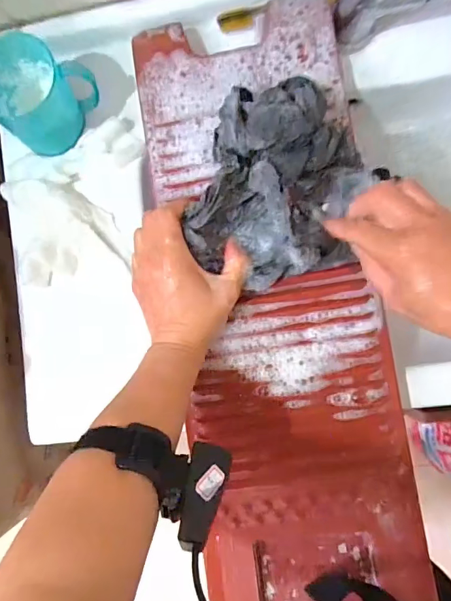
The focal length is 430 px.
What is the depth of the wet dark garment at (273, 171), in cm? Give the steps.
Endpoints: (305, 76), (213, 274)
True span ≈ 19.5 cm
Span in pixels = √((305 − 213)² + (274 − 76)²) = 218 px
Depth = focal length × true span ÷ span in pixels = 430 × 19.5 ÷ 218 = 38.5 cm
